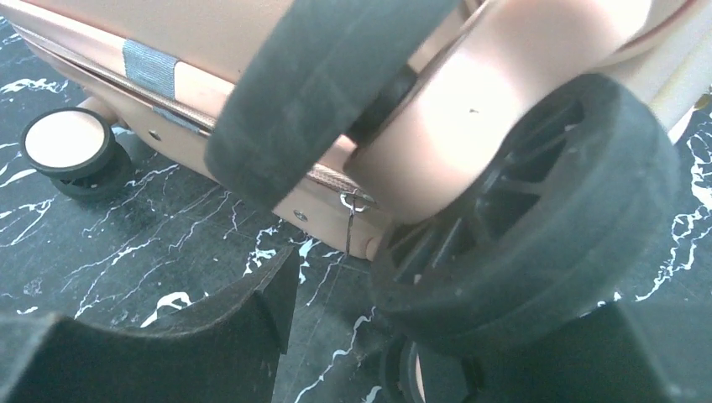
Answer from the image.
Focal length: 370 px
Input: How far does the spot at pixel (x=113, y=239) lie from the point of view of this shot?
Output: roughly 26.3 centimeters
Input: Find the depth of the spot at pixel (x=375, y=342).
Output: roughly 21.7 centimeters
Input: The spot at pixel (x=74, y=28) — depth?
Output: roughly 16.5 centimeters
